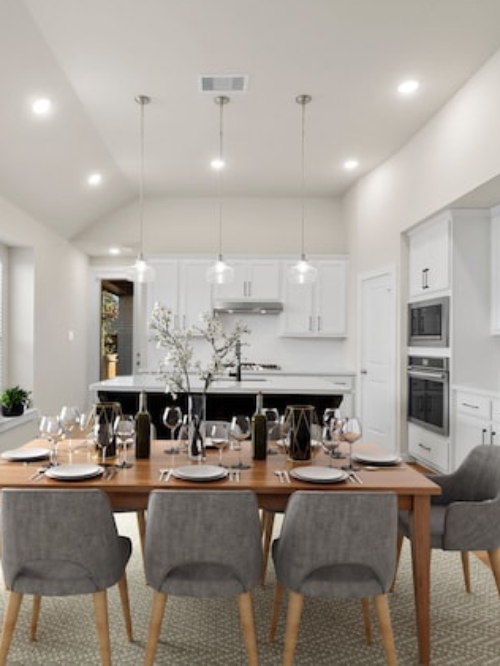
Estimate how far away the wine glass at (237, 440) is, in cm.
247.7
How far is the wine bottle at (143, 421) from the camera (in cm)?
254.3
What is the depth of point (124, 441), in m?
2.520
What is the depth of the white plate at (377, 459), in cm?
249.6
